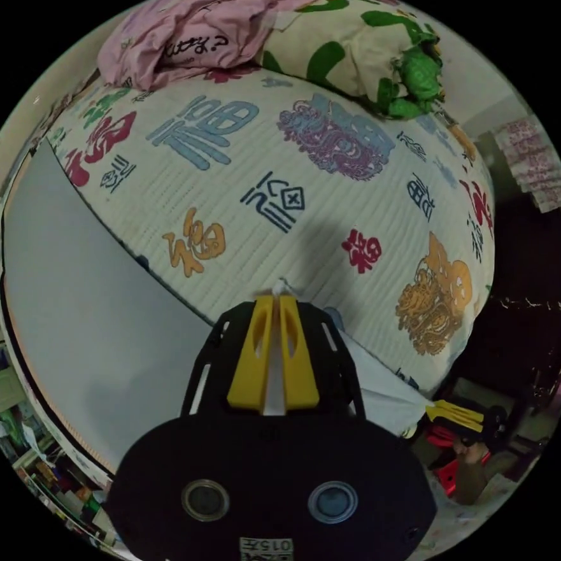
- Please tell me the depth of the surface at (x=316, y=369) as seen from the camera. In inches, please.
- about 2.8 in
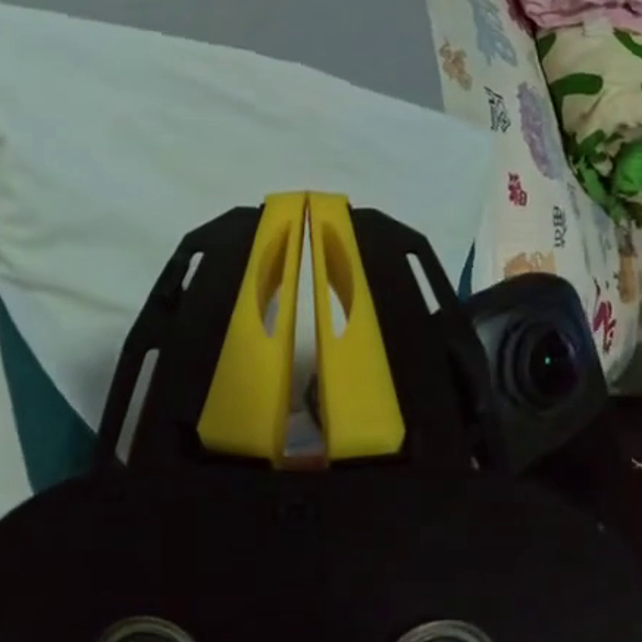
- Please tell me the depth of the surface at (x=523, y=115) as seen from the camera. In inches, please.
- about 20.3 in
